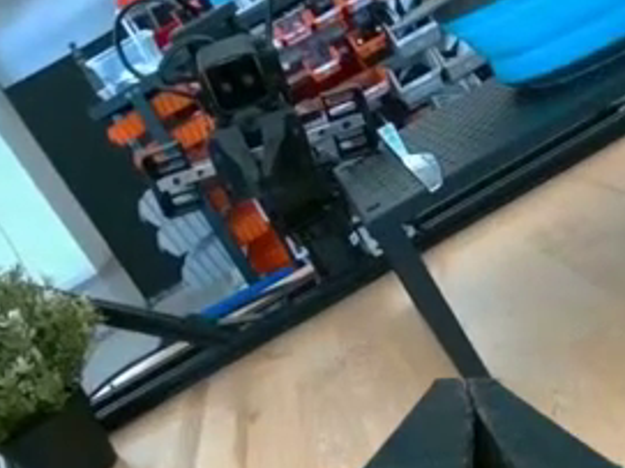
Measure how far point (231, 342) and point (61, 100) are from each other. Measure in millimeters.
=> 4180mm
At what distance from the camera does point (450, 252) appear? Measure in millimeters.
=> 721mm
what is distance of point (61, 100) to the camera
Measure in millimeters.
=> 4611mm
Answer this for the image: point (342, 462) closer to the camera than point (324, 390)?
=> yes
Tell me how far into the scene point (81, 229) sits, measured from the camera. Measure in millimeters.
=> 5022mm
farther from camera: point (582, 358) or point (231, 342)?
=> point (231, 342)
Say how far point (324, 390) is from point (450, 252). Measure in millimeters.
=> 209mm
